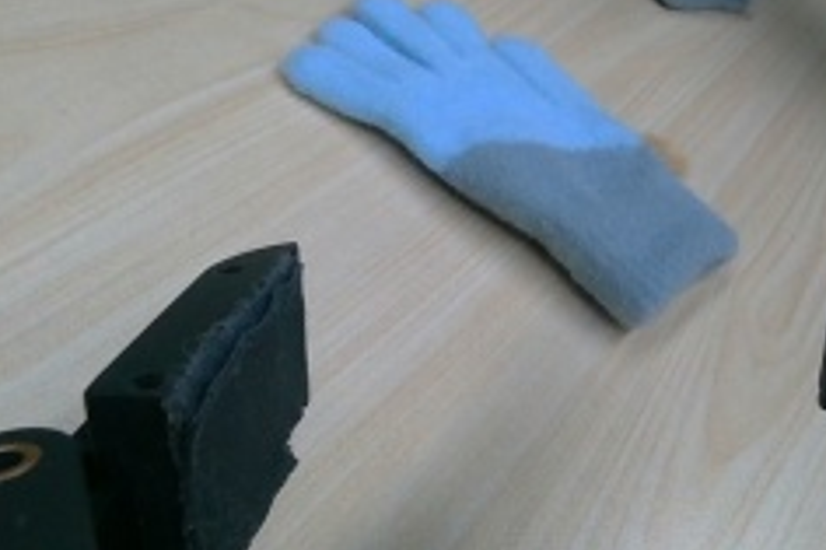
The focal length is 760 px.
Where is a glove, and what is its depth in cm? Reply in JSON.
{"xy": [470, 96], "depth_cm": 21.9}
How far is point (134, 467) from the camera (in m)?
0.066
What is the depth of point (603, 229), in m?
0.191
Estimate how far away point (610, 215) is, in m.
0.197
